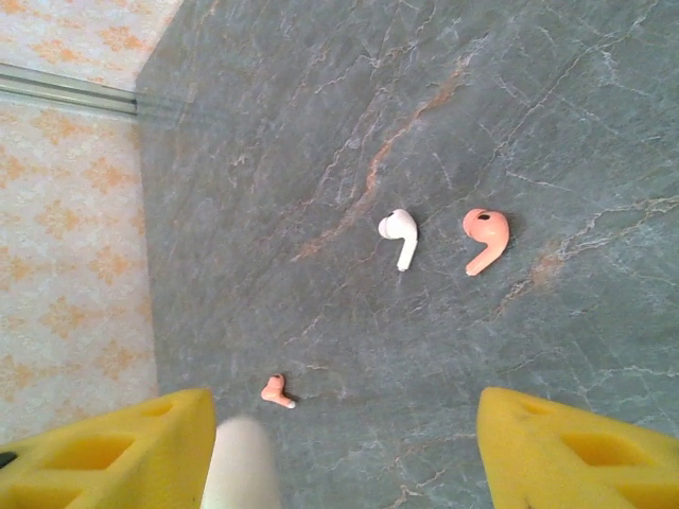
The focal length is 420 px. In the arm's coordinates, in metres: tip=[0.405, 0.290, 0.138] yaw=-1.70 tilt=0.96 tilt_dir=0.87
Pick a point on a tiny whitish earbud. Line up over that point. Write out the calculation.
Tiny whitish earbud: pixel (399, 225)
Spot straight below the gripper: (566, 337)
Error right in the image: about -0.078 m
Error up in the image: about 0.048 m
Image right, in the arm's axes = (cos(yaw), sin(yaw)) = (cos(-1.70), sin(-1.70)) = (-0.129, -0.992)
Image up, in the arm's axes = (-sin(yaw), cos(yaw)) = (0.992, -0.129)
Move = error right * image right + error up * image up = -0.078 * (-0.129, -0.992) + 0.048 * (0.992, -0.129) = (0.058, 0.071) m
New position = tip + move = (0.405, 0.290) + (0.058, 0.071) = (0.463, 0.361) m
Distance to move = sqrt(0.058^2 + 0.071^2) = 0.092 m
Lined up to begin with (within 0.02 m)? 0.092 >= 0.02, so no
